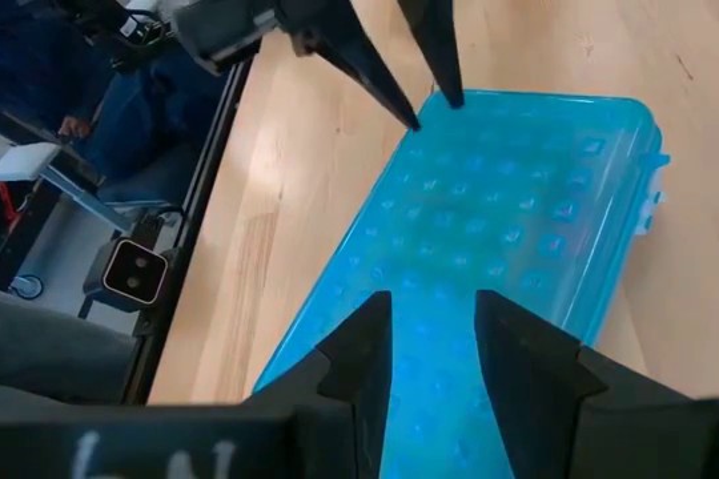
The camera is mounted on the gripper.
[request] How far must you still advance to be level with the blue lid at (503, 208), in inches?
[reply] 3.4 in
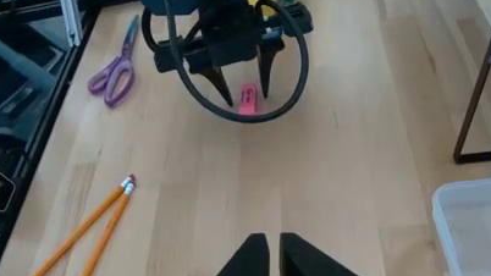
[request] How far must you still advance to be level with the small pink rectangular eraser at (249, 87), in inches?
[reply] 17.3 in
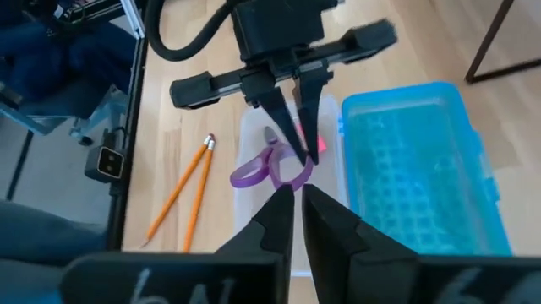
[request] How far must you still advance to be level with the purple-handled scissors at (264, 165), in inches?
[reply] 5.1 in
